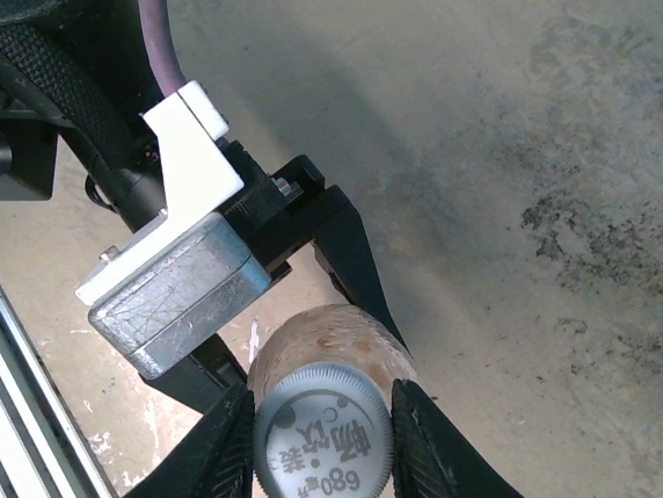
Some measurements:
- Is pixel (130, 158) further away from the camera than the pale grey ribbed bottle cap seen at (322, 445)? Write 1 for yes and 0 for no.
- 1
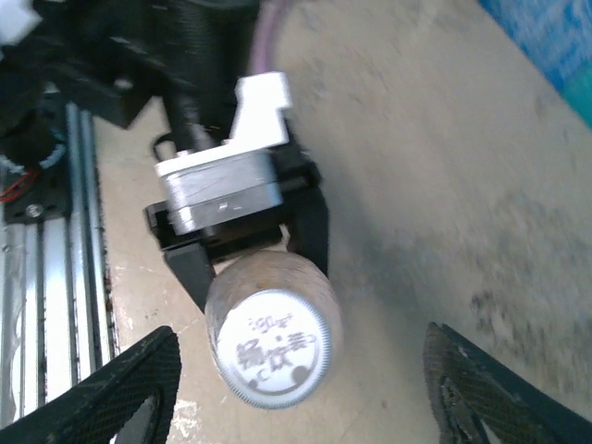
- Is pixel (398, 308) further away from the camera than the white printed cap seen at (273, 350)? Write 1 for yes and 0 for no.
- 1
